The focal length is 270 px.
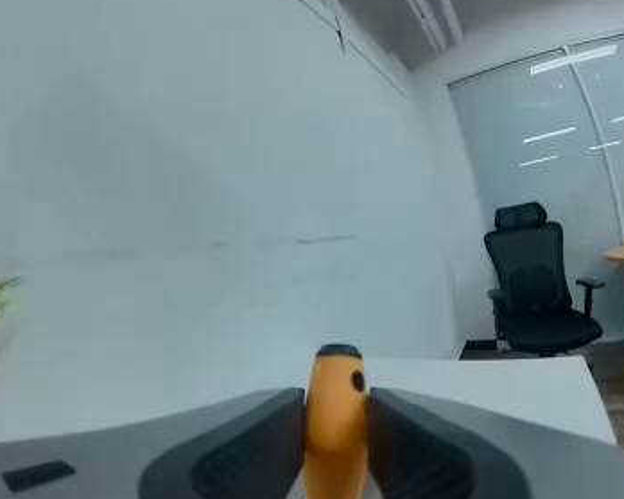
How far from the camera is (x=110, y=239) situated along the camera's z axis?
38.3cm

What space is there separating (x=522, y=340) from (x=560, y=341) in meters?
0.19

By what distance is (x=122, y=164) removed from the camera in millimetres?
413

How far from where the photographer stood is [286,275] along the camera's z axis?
2.141 feet

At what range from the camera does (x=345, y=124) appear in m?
1.02

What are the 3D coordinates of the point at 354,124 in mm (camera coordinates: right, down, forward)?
(172, -529, 1081)

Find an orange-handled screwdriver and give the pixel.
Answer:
(332, 476)

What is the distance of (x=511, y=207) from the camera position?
147.1 centimetres

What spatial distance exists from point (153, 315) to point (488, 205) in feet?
7.36

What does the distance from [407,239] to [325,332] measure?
776mm

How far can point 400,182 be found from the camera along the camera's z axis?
1.35m

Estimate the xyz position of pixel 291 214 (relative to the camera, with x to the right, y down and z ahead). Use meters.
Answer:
(-0.054, -0.092, 0.707)

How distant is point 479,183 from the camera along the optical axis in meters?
1.89

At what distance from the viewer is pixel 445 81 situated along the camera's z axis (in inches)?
76.22

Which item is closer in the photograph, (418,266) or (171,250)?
(171,250)

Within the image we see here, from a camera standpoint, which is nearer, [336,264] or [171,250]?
[171,250]

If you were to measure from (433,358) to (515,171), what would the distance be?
155.5 cm

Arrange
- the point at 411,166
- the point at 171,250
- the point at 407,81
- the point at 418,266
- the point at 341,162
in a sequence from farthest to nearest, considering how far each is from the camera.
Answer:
1. the point at 407,81
2. the point at 411,166
3. the point at 418,266
4. the point at 341,162
5. the point at 171,250
